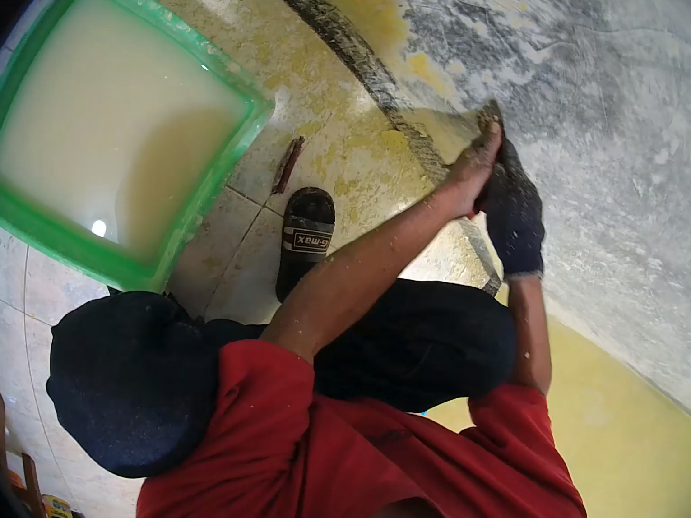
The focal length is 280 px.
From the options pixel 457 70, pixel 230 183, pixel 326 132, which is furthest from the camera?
pixel 326 132

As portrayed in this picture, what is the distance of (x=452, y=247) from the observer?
3.123 ft

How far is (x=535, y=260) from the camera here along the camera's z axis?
0.243 metres

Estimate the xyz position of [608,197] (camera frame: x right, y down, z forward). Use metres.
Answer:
(0.358, -0.087, 0.244)

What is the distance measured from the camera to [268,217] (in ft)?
1.622

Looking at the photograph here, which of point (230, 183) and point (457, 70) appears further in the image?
point (230, 183)

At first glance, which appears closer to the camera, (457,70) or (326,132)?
(457,70)

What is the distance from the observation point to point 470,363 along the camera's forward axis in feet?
0.782

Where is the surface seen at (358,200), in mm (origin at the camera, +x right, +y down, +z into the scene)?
(28, -129, 599)

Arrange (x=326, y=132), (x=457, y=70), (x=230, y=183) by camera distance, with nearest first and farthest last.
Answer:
(x=457, y=70), (x=230, y=183), (x=326, y=132)

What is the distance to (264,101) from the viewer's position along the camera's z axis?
0.913 feet

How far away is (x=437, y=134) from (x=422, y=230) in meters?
0.293

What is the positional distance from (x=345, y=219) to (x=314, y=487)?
1.724 feet

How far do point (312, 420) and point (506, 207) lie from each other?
0.917 feet

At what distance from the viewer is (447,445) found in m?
0.195

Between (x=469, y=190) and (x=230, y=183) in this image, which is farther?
(x=230, y=183)

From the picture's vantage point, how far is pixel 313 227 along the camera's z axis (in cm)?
49.7

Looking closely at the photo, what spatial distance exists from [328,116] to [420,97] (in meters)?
0.169

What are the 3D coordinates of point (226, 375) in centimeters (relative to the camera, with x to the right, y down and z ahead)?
(-8.2, 7.8, 16.5)

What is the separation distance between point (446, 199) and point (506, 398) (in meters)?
0.246

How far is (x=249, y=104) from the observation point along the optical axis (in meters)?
0.309

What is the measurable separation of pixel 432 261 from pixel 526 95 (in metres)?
0.716

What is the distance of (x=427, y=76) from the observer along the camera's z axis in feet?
1.066
